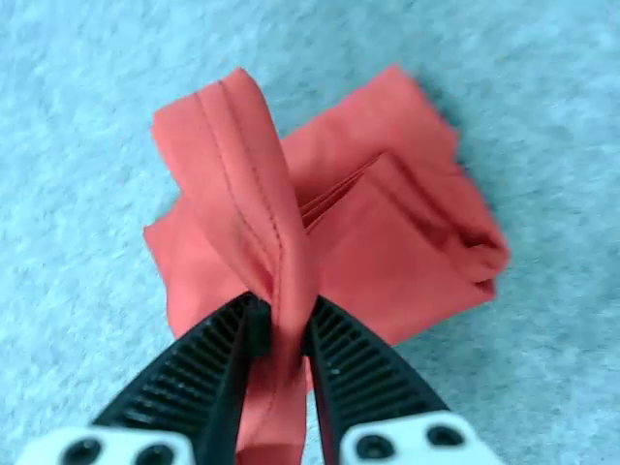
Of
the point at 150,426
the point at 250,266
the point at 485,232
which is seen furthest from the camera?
the point at 485,232

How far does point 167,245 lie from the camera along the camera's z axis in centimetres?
23.5

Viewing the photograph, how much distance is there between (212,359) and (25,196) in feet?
0.782

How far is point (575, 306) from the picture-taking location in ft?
0.724

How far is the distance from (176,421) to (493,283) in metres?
0.181

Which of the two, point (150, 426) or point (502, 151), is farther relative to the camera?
point (502, 151)

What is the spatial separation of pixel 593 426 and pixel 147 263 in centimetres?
25.3

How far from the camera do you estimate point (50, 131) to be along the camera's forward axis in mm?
271

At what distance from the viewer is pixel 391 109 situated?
214 millimetres

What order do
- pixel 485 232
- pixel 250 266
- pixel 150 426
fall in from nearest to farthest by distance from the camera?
pixel 150 426
pixel 250 266
pixel 485 232

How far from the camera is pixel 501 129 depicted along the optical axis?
22.4 centimetres

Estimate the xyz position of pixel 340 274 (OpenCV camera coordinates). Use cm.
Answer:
(2.1, 2.3, 21.1)

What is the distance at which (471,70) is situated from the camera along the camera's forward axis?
22.6 centimetres

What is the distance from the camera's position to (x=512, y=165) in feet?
0.734

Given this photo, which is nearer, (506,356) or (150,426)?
(150,426)

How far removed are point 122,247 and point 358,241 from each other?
0.143m

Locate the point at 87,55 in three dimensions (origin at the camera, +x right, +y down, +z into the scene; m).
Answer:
(-0.125, -0.103, 0.265)

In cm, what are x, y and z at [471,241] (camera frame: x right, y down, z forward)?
(8.4, 0.7, 21.3)

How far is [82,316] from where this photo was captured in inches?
10.70

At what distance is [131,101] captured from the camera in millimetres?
260

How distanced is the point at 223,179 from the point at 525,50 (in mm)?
186

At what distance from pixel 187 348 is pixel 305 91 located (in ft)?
0.579

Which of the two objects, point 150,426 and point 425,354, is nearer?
point 150,426
